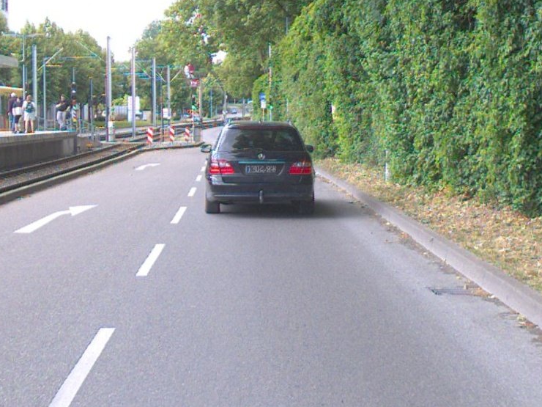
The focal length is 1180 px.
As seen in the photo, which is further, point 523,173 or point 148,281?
point 523,173

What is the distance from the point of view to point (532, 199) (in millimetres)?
15048

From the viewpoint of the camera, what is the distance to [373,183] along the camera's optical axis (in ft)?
81.2

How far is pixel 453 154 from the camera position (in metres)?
18.0

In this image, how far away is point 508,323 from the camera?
9179 millimetres

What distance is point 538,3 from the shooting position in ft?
47.3

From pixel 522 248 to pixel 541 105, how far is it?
2.87m

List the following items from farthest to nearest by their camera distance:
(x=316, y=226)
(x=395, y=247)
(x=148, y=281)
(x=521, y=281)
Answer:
(x=316, y=226)
(x=395, y=247)
(x=148, y=281)
(x=521, y=281)

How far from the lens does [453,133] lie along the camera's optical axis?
1792 cm

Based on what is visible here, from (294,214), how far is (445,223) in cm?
436

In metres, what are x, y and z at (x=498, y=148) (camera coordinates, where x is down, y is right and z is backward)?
(-0.68, 2.96, -15.40)

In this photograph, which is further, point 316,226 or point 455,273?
point 316,226

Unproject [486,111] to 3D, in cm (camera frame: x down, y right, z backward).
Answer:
(-121, 297, -1627)

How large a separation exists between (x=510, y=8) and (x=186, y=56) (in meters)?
56.5

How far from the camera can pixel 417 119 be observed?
2129cm

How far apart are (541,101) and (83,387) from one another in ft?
29.7

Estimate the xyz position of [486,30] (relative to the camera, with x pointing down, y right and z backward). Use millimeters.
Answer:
(-2147, 2811, -15282)

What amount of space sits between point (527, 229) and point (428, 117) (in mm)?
5892

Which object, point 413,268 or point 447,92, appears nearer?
point 413,268

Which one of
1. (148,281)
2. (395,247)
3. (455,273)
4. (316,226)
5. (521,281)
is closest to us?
(521,281)

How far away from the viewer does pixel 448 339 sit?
8534 mm

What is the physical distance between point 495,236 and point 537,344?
565cm

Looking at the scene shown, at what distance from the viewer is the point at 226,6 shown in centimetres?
5698
